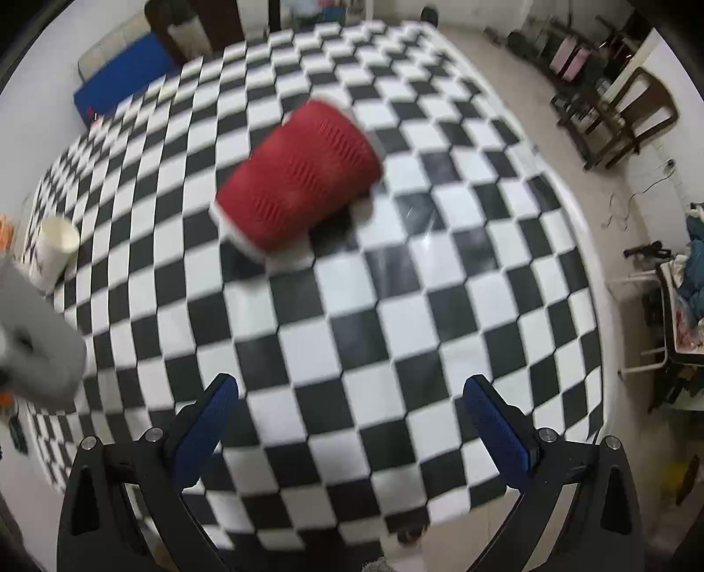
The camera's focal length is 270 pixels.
1. Which is nearest the camera out of the spot at (x=533, y=401) and the spot at (x=236, y=203)?
spot at (x=236, y=203)
2. So how far away from us is the spot at (x=441, y=308) in this picture in millimetres? Leave out the unit.
204
3. Between the red ribbed paper cup located at (x=298, y=184) and the spot at (x=169, y=122), which is further from where the shot was taken?
spot at (x=169, y=122)
4. How much distance separates the camera from the spot at (x=317, y=119) in millimetres? Leave out the unit.
144
5. How far is the spot at (x=552, y=140) from me, looking through this camera in millimetres? Leave out the unit.
246
6. How far from the spot at (x=441, y=308) is the spot at (x=236, y=203) in millimetres? Leave out the unit.
166
7. Work out how far the spot at (x=331, y=442) is from the camera's viewpoint. I need it in millimetres. Leave out the unit.
186
